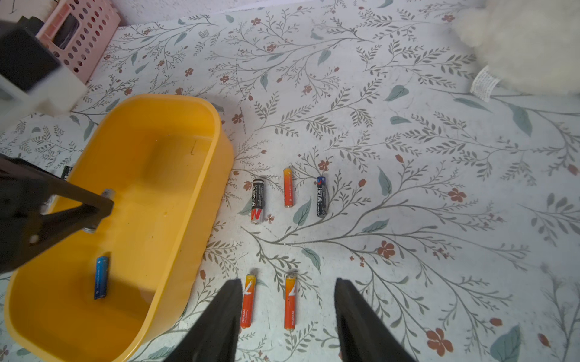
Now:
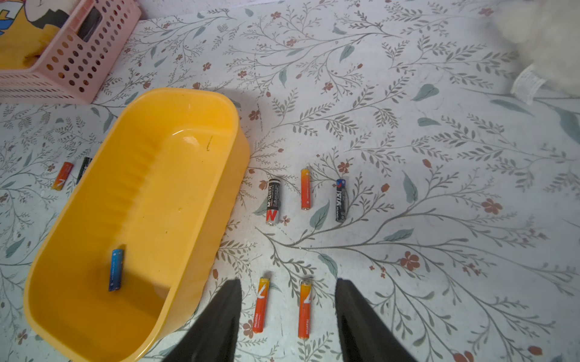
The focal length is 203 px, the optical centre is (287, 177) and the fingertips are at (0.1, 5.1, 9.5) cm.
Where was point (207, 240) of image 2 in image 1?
[193, 241]
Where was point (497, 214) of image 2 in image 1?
[462, 202]
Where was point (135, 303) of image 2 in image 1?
[121, 308]
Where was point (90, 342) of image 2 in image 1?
[77, 350]
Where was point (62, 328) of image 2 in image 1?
[47, 338]
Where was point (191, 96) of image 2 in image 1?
[174, 101]
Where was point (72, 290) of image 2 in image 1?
[55, 301]
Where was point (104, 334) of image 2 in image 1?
[89, 341]
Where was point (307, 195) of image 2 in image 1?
[290, 193]
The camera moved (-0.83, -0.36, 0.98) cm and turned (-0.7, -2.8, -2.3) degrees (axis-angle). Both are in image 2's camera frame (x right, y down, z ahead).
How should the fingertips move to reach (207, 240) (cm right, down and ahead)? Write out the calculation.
In image 1: (193, 241)
Lens distortion: small
Without the rotation = (193, 241) rotated by (0.7, 2.8, 2.3) degrees = (203, 233)
Shift in y = 233 - 240 = -7 px, too small to triangulate
Depth by eye ~ 19.5 cm
Right of the camera ~ -7.7 cm
Down from the camera ~ 5.7 cm
From the fingertips = (right, down, depth) - fingertips = (-7.7, 5.7, 19.5) - (0.1, 5.1, 9.5) = (-7.8, 0.6, 10.0) cm
Would closing now pinch that exact spot? no
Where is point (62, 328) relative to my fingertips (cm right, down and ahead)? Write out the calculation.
In image 1: (47, 338)
Lens distortion: small
Without the rotation = (47, 338) rotated by (0.7, 2.8, 2.3) degrees = (66, 317)
Shift in y = 317 - 328 = -11 px
Pixels from centre = 317 - 177 = 140 px
Depth = (focal length * move down - pixels from centre * move ahead) / shift = (203 * (-0.36) - 140 * 0.98) / (-11) = (-73.08 - 137.2) / (-11) = -210.28 / (-11) = 19.1 cm
Right of the camera ~ -21.2 cm
Down from the camera ~ 13.3 cm
From the fingertips = (right, down, depth) - fingertips = (-21.2, 13.3, 19.1) - (0.1, 5.1, 9.5) = (-21.3, 8.2, 9.6) cm
Would closing now pinch that exact spot? no
